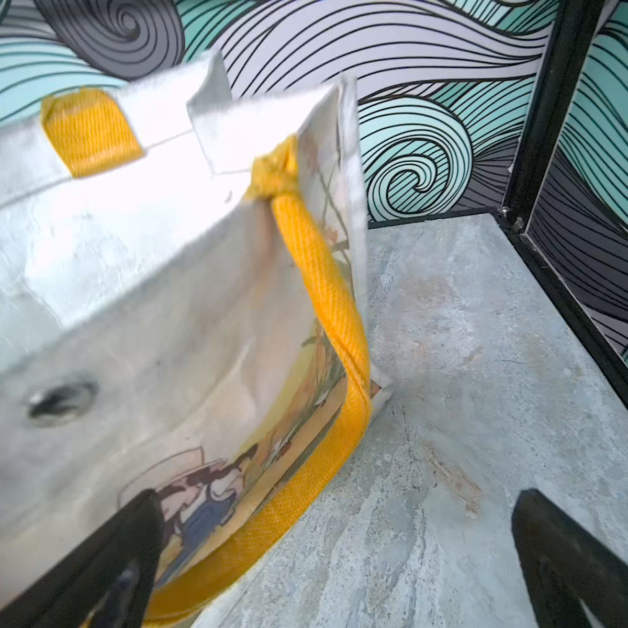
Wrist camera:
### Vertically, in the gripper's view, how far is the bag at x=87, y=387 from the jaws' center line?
35 mm up

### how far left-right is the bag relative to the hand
58 mm to the left

